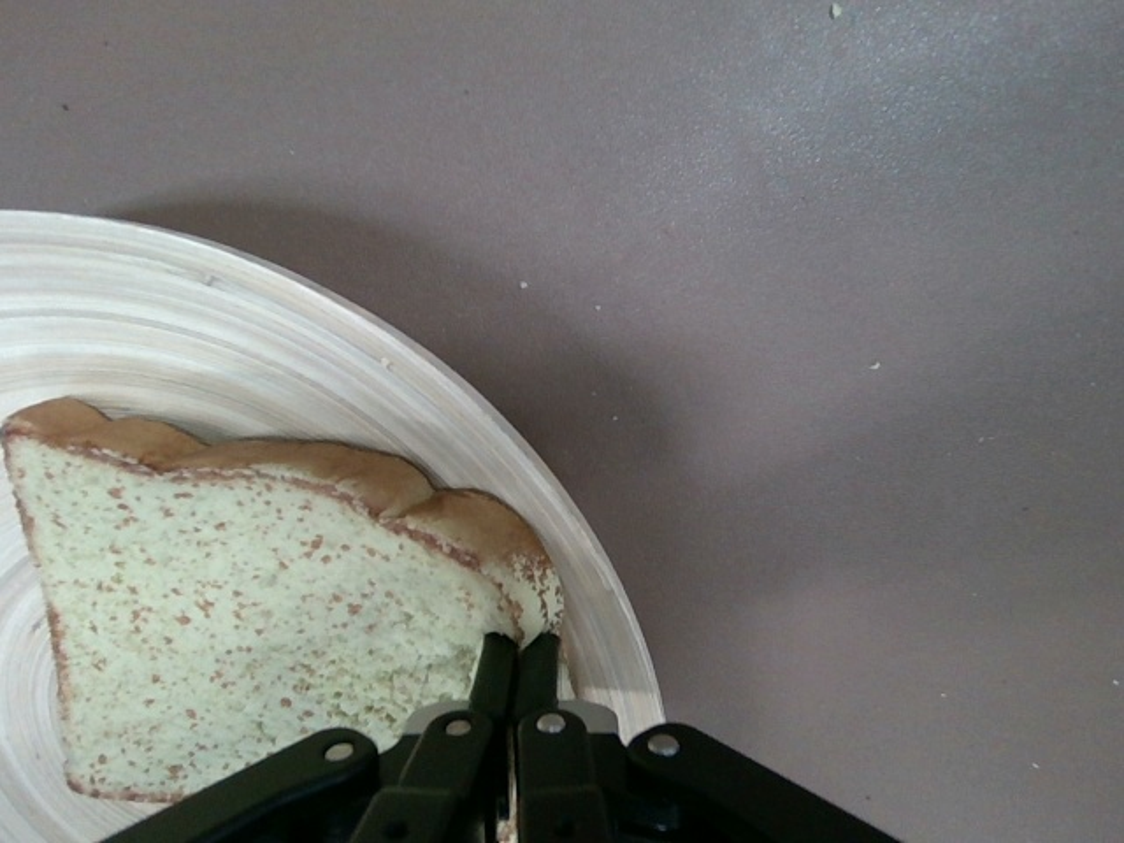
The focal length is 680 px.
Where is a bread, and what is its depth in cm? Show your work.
Position in the image: (252, 596)
Edges: (49, 612), (523, 520)
Size in the image = sqrt((523 - 49)^2 + (612 - 520)^2) = 483 px
Actual size: about 11.9 cm
Depth = focal length * actual size / size in the image = 680 * 11.9 / 483 = 16.8 cm
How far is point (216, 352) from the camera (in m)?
0.155
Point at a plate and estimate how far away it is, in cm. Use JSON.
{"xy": [127, 317], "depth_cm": 15.3}
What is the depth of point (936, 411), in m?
0.173
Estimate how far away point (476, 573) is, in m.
0.149
